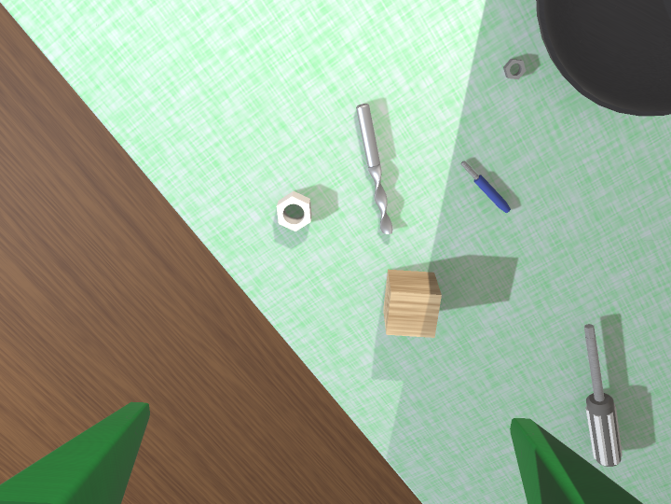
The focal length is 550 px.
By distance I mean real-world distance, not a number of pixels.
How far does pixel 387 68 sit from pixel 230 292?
0.89 metres

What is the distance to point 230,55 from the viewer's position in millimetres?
396

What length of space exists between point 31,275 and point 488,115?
112.9cm

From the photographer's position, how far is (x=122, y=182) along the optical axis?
1117 mm

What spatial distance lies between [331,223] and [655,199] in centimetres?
25.7

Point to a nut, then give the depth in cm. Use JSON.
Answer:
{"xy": [290, 220], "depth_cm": 44.0}

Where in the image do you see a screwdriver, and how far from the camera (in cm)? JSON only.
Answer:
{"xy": [601, 411], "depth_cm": 49.3}

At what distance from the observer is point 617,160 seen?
0.42 metres

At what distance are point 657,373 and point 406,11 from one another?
1.276 feet

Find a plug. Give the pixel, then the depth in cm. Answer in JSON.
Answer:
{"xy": [487, 189], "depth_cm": 42.6}

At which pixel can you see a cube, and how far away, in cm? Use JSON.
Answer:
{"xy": [411, 303], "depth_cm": 43.3}

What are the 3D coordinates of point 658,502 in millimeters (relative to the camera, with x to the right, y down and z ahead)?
(333, 258, 569)

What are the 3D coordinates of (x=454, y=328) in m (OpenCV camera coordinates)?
(0.105, 0.067, 0.487)

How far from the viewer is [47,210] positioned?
1.15 meters

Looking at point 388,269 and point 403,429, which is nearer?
point 388,269

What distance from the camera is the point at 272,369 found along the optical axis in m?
1.30

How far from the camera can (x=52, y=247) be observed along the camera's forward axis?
46.49 inches

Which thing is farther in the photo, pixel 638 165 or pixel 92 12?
pixel 638 165

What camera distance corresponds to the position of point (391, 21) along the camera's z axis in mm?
385

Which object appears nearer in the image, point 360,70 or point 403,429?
point 360,70

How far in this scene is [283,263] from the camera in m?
0.46
